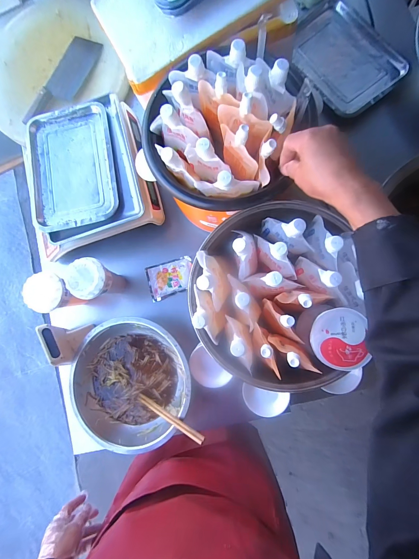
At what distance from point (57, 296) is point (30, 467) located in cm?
135.9

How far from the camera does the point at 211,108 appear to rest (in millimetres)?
485

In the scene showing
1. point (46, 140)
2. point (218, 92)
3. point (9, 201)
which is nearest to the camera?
point (218, 92)

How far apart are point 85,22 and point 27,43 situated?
16.9cm

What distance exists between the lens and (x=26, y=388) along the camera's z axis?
1438 mm

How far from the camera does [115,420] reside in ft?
2.070

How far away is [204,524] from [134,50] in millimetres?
730

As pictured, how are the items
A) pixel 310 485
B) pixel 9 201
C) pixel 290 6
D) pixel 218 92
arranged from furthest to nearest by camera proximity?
1. pixel 9 201
2. pixel 310 485
3. pixel 290 6
4. pixel 218 92

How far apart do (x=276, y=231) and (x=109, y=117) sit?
1.559 feet

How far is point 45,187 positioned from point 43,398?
4.090ft

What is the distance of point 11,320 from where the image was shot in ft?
4.822

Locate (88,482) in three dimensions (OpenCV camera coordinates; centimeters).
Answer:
(-58.9, 98.7, 135.0)

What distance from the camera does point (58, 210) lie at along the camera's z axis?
629 millimetres

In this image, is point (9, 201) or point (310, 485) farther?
point (9, 201)

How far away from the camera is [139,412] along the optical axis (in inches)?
25.36

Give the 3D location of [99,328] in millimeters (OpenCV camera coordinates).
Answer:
(-245, 110, 616)

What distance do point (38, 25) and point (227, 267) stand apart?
33.61 inches

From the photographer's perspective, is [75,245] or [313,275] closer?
[313,275]

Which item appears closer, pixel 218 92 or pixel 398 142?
pixel 218 92

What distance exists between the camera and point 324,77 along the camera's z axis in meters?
0.682

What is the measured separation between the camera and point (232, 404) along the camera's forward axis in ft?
2.182

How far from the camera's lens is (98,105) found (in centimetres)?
64.2

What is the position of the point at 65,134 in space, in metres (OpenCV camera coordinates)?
(-0.338, -0.340, 0.653)
